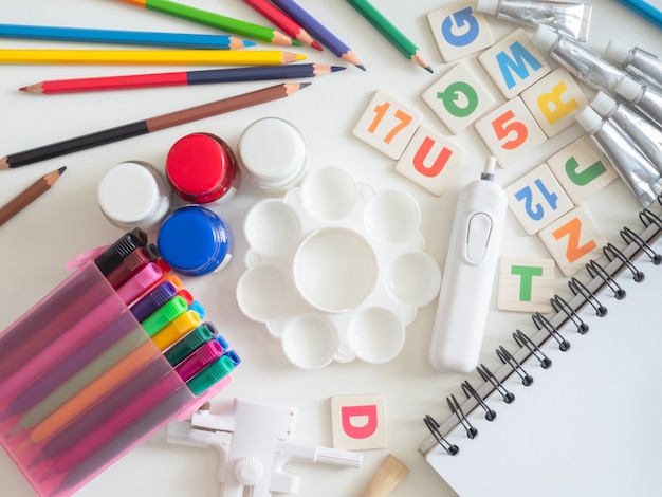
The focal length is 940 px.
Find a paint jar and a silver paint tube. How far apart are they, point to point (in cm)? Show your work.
Paint jar: at (195, 241), depth ≈ 47.5 cm
Silver paint tube: at (578, 59), depth ≈ 49.8 cm
Gap in the image plane ≈ 22.2 cm
Depth gap = 49.8 - 47.5 = 2.3 cm
Total distance = √(gap in the image plane² + depth gap²) = √(22.2² + 2.3²) = 22.3 cm
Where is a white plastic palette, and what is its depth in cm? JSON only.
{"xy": [336, 269], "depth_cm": 50.6}
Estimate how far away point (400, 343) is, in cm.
50.1
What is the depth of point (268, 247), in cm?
50.3
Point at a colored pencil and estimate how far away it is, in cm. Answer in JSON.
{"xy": [181, 79], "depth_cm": 50.0}
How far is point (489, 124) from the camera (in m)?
0.51
